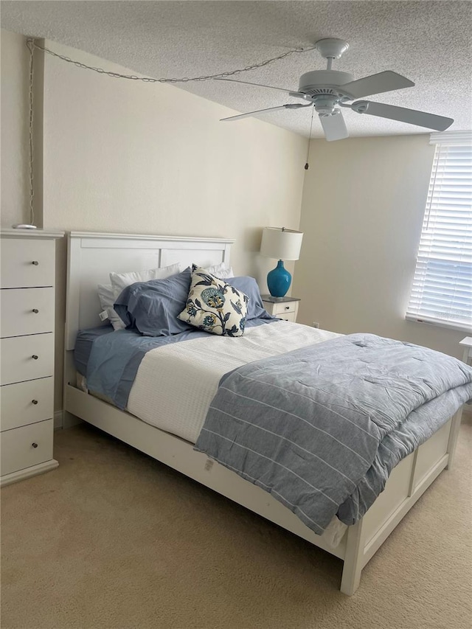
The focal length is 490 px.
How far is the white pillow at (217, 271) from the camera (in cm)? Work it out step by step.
Opposite edges: (208, 272), (231, 267)
Actual size ≈ 18.0 cm
Size in pixels = √((231 − 208)² + (272 − 267)²) = 24 px
Depth = focal length × actual size ÷ size in pixels = 490 × 18.0 ÷ 24 = 367.5 cm
